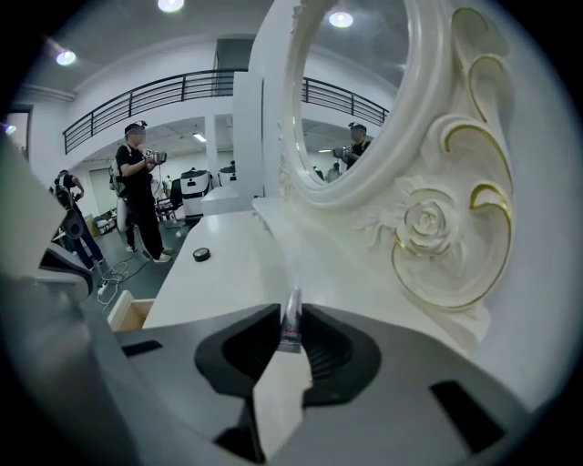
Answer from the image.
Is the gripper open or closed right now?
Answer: Closed on a small slim object.
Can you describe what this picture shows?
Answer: A gripper holds a small slim tube-like object over a white dressing table with an ornate mirror, while people with equipment stand in a large room with a railed upper level.
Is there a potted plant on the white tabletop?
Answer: No, there is no potted plant on the tabletop.
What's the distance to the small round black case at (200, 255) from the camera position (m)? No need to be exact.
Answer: 0.34
